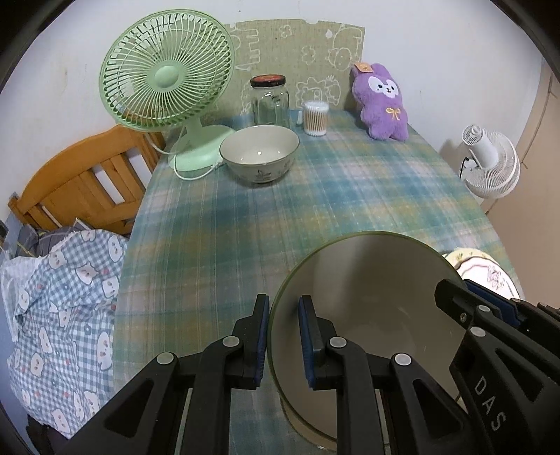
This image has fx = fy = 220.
The distance from the camera to the empty bowl located at (368, 308) is 14.1 cm.
The distance between the lens and the surface at (463, 196) is 33.5 cm.
Out of the surface at (382, 256) and the surface at (170, 245), closest to the camera is the surface at (382, 256).
The z-distance from the camera to the surface at (183, 101) is 24.5 cm.
Of the surface at (301, 126) and the surface at (426, 220), the lower depth value goes to the surface at (426, 220).
From where the picture was taken, the surface at (427, 123) is about 53.9 cm away.
